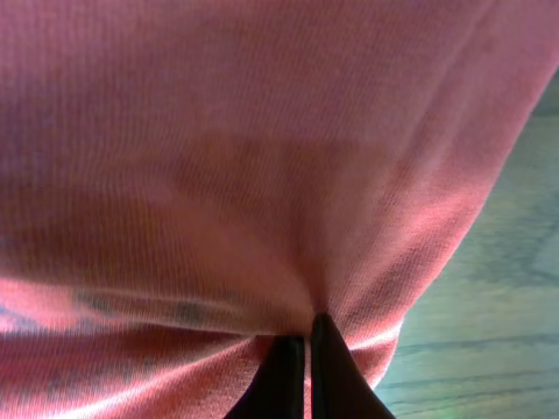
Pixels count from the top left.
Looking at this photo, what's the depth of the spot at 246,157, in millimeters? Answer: 92 millimeters
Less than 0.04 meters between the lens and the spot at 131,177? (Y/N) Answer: N
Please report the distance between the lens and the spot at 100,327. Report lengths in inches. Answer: 4.1 inches
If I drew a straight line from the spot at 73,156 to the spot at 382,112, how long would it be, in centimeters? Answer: 7.2 centimeters
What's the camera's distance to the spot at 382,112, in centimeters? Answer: 8.9 centimeters
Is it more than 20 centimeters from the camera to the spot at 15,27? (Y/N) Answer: N
